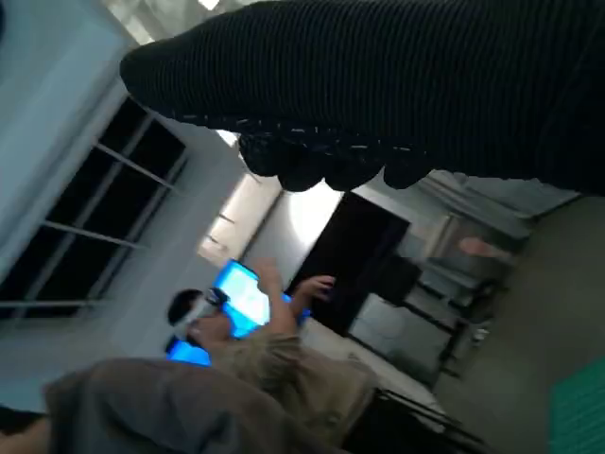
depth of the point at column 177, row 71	8 centimeters
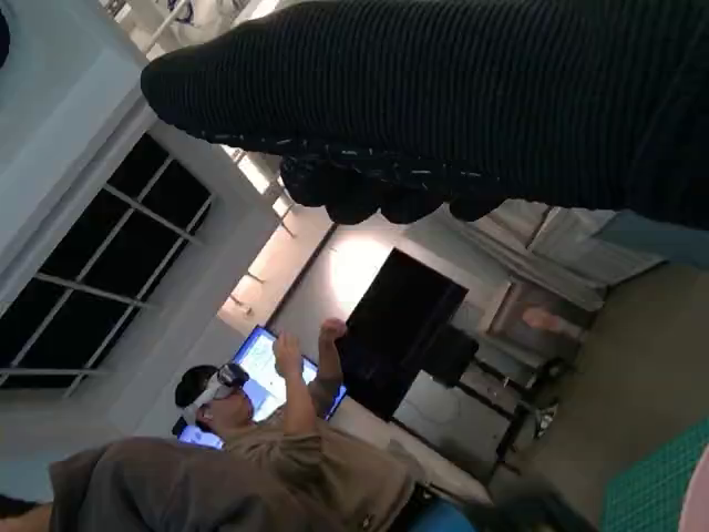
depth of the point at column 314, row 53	7 centimeters
